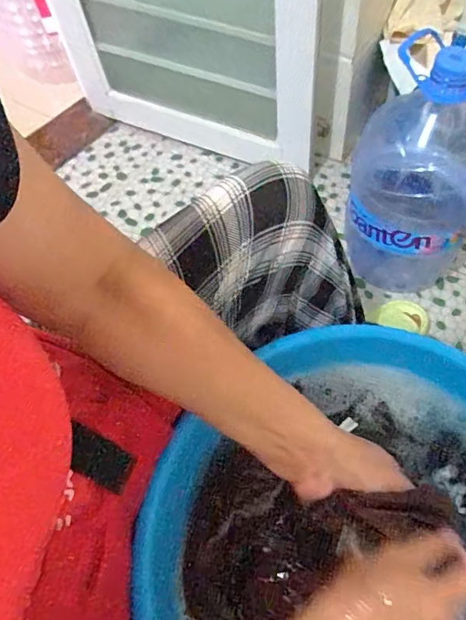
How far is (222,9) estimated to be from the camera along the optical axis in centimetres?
91.9

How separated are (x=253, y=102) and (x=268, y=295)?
70.9cm

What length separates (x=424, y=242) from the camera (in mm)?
760

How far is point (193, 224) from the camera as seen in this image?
47.7cm

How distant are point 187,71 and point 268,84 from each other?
0.227 metres

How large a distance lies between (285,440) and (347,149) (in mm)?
986

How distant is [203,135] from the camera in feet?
3.980

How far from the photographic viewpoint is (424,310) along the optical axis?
879mm

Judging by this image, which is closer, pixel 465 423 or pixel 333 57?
pixel 465 423

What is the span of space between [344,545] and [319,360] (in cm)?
24.9

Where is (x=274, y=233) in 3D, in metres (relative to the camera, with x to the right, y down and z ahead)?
(0.046, -0.078, 0.460)

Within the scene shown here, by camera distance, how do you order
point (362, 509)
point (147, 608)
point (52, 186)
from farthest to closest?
1. point (147, 608)
2. point (362, 509)
3. point (52, 186)

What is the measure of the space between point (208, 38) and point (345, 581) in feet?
3.416

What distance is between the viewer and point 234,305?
0.461 m

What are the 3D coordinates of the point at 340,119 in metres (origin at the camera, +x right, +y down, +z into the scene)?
(0.263, -0.462, 1.062)

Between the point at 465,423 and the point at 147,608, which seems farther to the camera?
the point at 465,423

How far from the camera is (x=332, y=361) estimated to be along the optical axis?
0.546 metres

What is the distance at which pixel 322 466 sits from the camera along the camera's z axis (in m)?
0.361

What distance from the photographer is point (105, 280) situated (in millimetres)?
336

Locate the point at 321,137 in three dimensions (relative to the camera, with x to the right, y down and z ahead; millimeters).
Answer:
(234, -448, 1145)

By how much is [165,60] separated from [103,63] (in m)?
0.197

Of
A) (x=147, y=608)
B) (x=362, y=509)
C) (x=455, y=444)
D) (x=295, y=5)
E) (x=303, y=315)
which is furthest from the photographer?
(x=295, y=5)

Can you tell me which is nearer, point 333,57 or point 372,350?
point 372,350
